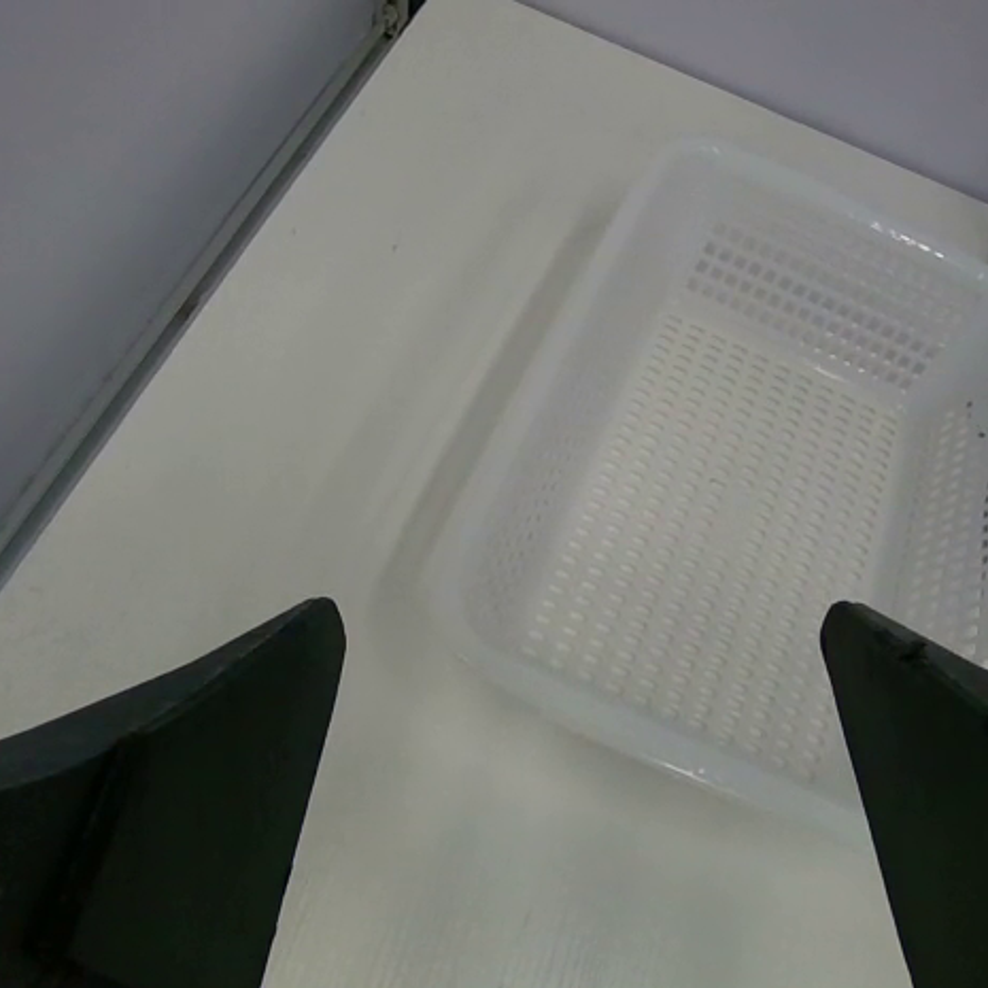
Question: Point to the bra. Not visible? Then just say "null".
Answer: null

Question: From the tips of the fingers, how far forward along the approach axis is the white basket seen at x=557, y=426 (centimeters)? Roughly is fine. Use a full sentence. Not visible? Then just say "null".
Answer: Along where the gripper points, the separation between its tips and the white basket seen at x=557, y=426 is 21 cm.

